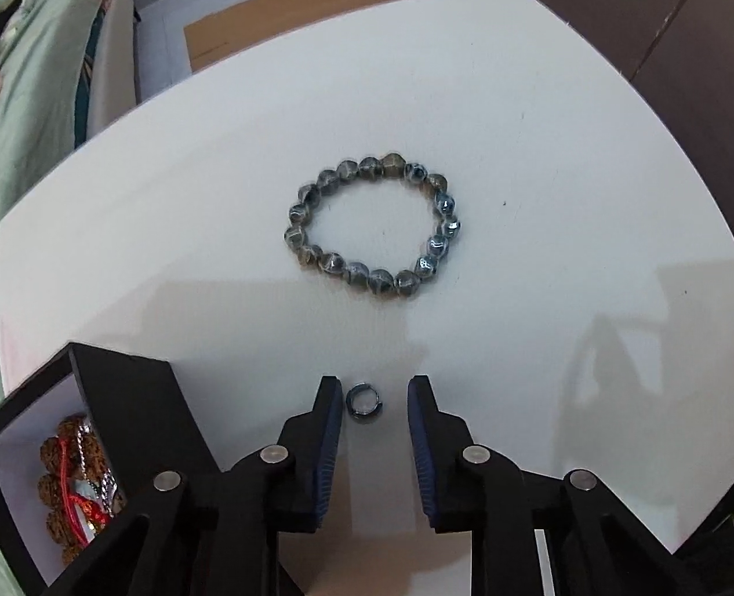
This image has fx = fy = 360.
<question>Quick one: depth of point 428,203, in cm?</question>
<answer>roughly 14.3 cm</answer>
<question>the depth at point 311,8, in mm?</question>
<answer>roughly 788 mm</answer>
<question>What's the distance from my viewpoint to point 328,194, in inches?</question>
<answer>roughly 5.7 in</answer>
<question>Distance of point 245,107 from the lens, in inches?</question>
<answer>roughly 6.2 in</answer>
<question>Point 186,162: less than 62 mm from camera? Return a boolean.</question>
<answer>false</answer>
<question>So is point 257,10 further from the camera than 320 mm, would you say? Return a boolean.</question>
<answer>true</answer>
